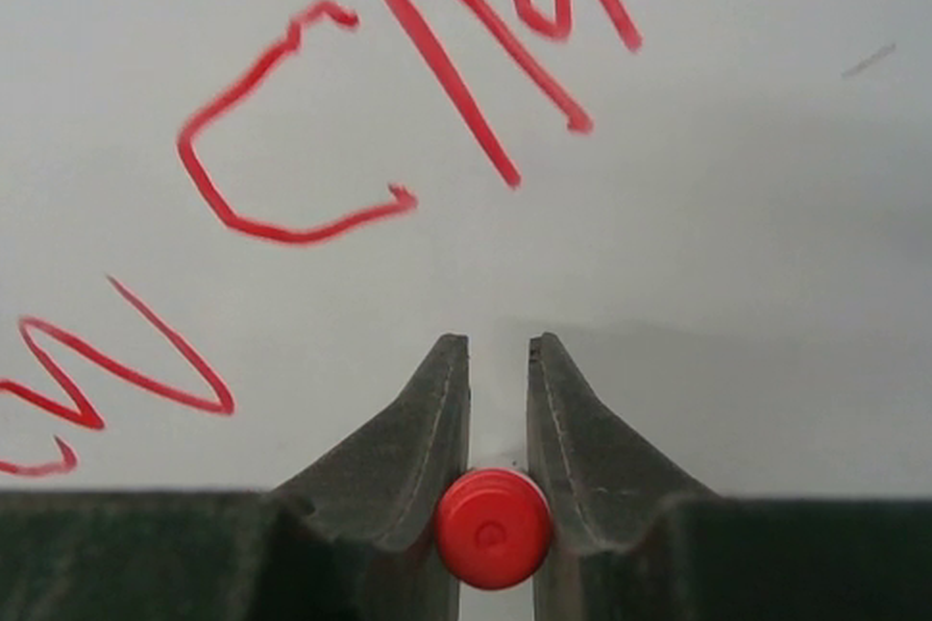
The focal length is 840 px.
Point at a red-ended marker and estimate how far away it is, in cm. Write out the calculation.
Location: (492, 520)
Endpoints: (493, 470), (493, 589)
Apparent size = 589 - 470 = 119 px
Physical size ≈ 1.2 cm
Depth = focal length × physical size / apparent size = 840 × 1.2 / 119 = 8.5 cm
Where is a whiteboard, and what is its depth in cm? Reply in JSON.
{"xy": [827, 145], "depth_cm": 16.7}
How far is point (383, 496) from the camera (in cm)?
7.8
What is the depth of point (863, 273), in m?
0.182
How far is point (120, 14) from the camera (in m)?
0.145
